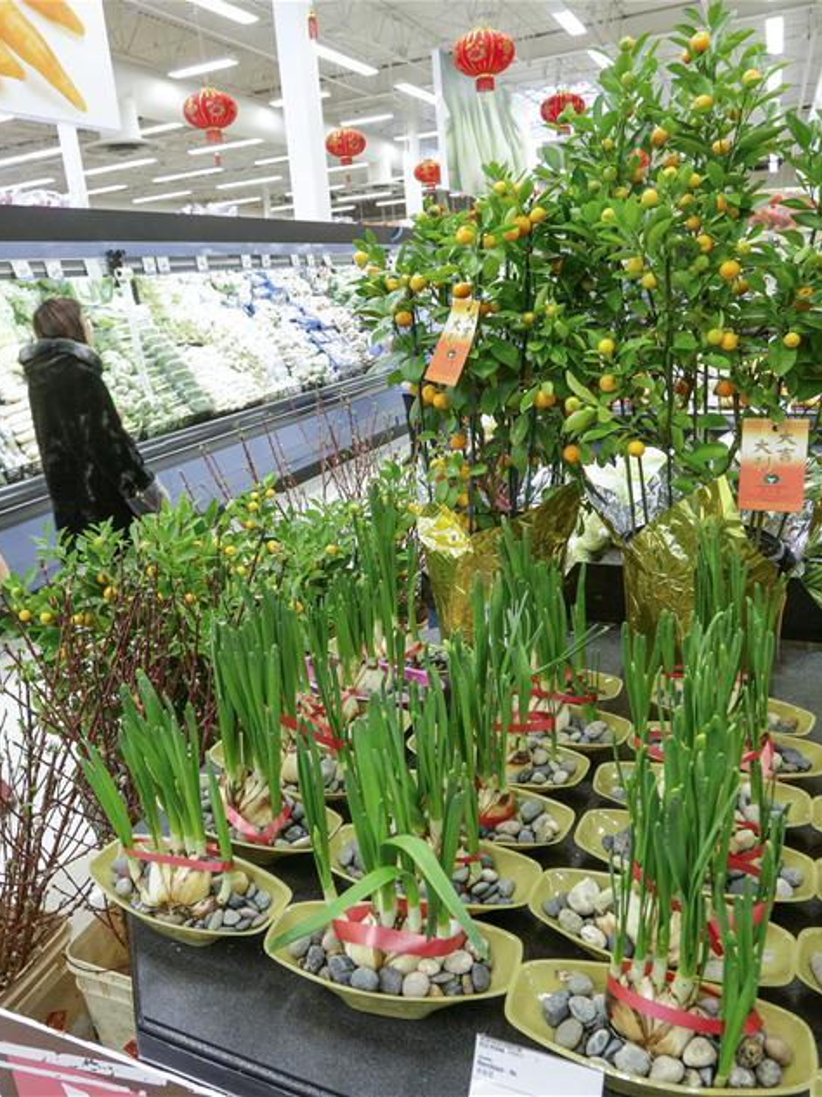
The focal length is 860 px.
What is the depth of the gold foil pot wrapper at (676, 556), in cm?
141.3
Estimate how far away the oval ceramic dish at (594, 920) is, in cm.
90.4
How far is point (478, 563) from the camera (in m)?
1.588
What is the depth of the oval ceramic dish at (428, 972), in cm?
91.1
